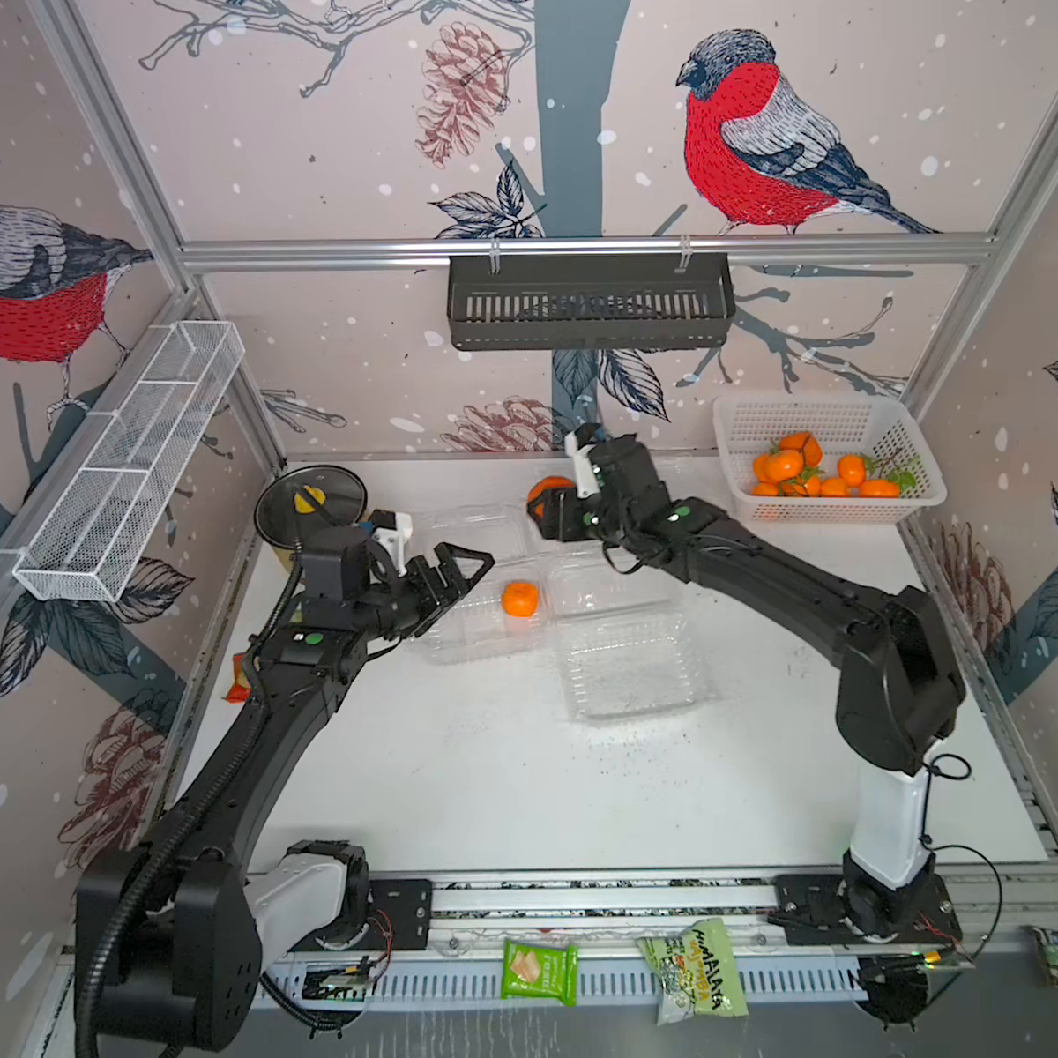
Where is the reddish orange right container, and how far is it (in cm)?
(807, 443), 114.3 cm
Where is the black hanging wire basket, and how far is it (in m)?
(665, 300), 0.956 m
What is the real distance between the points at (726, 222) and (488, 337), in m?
0.395
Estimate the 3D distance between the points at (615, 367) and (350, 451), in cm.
54.3
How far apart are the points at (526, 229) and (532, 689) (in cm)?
68.0
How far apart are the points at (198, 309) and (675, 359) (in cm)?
77.7
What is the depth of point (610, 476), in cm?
69.3
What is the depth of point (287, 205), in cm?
91.6
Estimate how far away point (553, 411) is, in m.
1.214
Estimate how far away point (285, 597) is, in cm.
62.4
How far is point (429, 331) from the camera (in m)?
1.083
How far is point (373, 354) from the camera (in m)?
1.115
